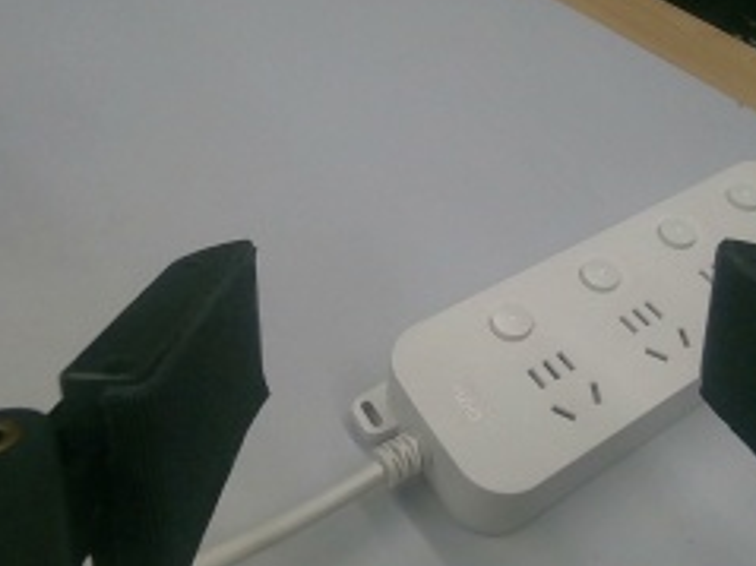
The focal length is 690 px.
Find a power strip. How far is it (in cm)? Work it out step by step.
Pixel: (542, 374)
Endpoints: (560, 254), (671, 419)
Apparent span = sqrt((671 - 560)^2 + (419 - 254)^2) = 199 px
Actual span: about 7.0 cm
Depth = focal length * actual span / apparent span = 690 * 7.0 / 199 = 24.3 cm
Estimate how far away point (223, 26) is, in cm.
41.7
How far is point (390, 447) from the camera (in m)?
0.217
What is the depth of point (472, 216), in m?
0.320
